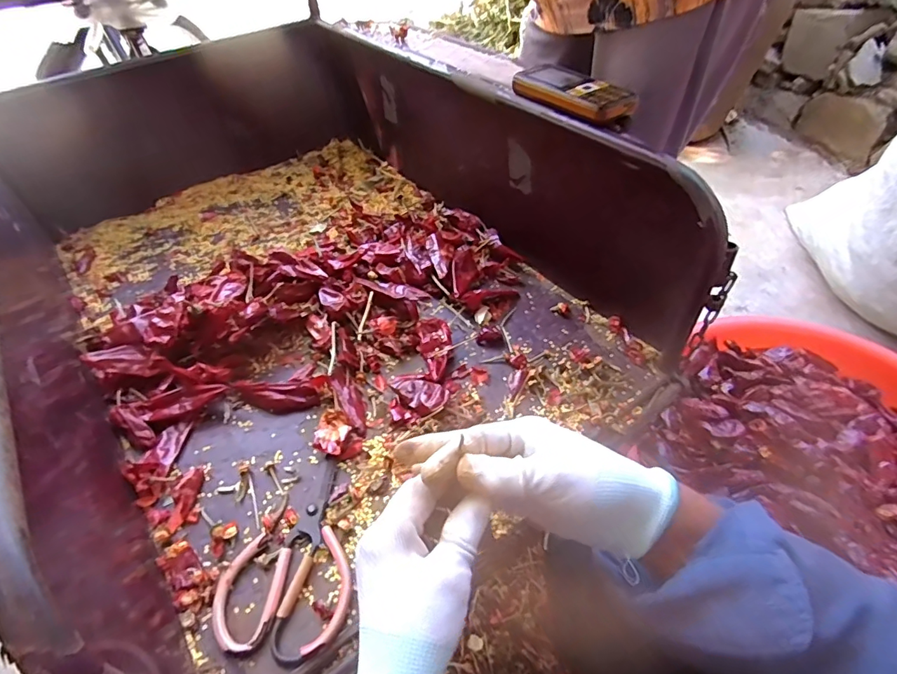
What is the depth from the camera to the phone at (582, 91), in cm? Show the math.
Edge pixels: (514, 74), (632, 113)
Physical size parallel to the image plane ≈ 13.0 cm
Size in pixels = √((632 - 514)² + (113 - 74)²) = 124 px
Focal length ≈ 470 px
Distance from the camera = focal length · physical size / size in pixels = 470 · 13.0 / 124 = 49.3 cm
